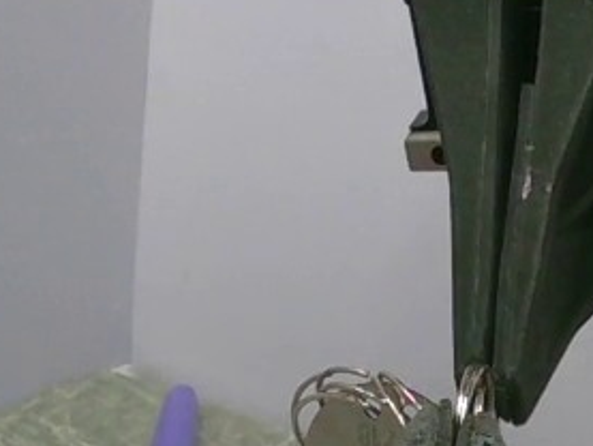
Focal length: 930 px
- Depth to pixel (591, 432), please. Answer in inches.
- approx. 29.2 inches
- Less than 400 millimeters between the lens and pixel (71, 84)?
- no
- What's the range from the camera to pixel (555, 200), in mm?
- approx. 164 millimeters
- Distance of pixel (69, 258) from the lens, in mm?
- approx. 889 millimeters
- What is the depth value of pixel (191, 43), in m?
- approx. 0.896 meters
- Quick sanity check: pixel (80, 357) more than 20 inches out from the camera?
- yes
